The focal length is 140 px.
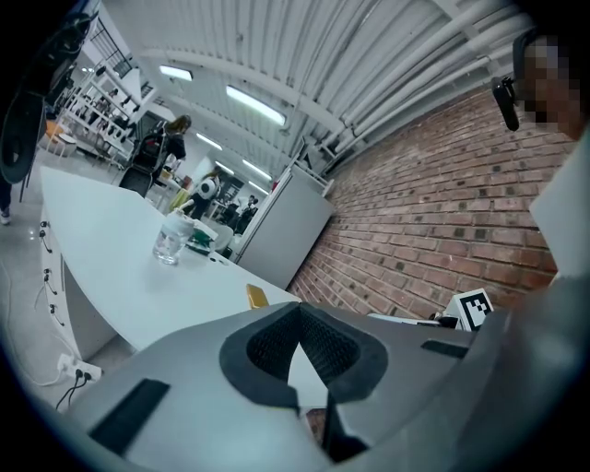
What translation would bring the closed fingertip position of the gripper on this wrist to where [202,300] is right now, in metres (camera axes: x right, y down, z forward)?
(-0.265, 0.127, 0.204)

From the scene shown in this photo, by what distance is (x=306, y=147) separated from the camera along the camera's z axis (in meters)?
2.377

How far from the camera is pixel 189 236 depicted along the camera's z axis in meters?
0.371

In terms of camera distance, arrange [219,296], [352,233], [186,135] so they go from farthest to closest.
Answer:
[186,135] > [352,233] > [219,296]

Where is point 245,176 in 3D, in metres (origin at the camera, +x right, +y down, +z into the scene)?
(-1.789, -1.991, 4.486)

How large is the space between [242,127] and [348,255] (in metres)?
4.212

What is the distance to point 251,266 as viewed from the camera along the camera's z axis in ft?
3.711

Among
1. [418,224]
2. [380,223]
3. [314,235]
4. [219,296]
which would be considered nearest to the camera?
[219,296]

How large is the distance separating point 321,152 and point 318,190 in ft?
2.823

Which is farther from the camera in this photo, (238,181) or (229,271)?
(238,181)

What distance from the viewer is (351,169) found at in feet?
5.506

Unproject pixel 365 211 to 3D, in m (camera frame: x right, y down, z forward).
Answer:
(0.494, -0.160, 0.944)

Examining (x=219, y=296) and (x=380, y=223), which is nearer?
(x=219, y=296)

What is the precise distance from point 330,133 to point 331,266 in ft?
7.669

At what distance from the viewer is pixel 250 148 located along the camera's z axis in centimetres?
397.0

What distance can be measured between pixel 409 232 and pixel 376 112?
1354 mm

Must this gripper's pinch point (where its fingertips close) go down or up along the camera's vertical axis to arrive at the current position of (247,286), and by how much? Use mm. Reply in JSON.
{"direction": "down", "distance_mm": 161}

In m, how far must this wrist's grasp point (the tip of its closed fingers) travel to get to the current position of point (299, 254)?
1.131

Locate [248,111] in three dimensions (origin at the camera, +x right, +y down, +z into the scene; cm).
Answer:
(-108.6, -274.1, 241.9)

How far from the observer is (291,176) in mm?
1160

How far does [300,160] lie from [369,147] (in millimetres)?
1470

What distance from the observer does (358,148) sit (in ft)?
6.139

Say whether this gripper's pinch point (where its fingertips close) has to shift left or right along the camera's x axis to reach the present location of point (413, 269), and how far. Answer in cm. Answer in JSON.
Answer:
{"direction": "right", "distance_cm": 44.7}

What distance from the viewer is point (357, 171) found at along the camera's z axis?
145.8 centimetres

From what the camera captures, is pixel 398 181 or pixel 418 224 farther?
pixel 398 181

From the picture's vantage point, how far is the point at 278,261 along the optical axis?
1189 mm

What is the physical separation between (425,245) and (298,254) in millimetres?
947
